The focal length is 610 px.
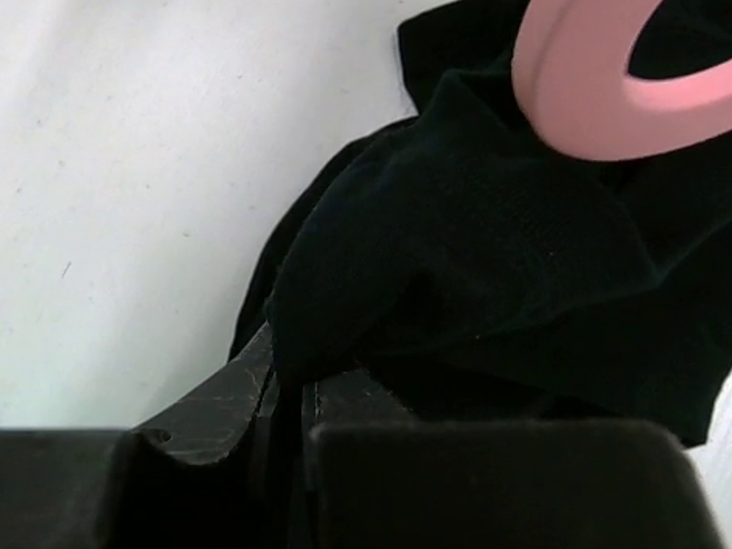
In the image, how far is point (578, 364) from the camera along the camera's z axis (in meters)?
0.257

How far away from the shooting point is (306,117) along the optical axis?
33.5cm

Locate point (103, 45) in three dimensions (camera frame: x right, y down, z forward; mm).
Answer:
(-166, -144, 368)

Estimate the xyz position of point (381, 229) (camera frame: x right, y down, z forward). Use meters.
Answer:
(0.003, -0.009, 0.116)

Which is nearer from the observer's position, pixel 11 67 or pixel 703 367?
pixel 703 367

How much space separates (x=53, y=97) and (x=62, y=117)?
0.017 m

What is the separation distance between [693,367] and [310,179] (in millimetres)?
203

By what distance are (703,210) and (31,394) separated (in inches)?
14.10

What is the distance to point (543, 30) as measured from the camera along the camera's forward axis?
0.307 feet

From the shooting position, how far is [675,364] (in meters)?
0.267

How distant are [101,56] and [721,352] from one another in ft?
1.228

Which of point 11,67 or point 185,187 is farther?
point 11,67

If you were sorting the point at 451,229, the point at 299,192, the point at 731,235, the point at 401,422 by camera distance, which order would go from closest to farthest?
the point at 401,422 → the point at 451,229 → the point at 731,235 → the point at 299,192

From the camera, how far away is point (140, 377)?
336mm

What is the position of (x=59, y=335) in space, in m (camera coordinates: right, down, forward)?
(-0.182, 0.036, 0.350)

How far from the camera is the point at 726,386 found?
28.0cm

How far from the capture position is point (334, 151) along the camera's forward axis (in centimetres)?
33.0

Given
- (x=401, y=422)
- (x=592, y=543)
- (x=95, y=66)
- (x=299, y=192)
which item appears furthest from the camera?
(x=95, y=66)

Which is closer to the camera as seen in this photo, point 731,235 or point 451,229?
point 451,229

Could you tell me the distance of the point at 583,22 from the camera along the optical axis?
0.090m

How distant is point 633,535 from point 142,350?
1.111 ft

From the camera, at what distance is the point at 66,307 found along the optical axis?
1.152 ft

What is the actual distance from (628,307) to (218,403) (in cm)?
21.9
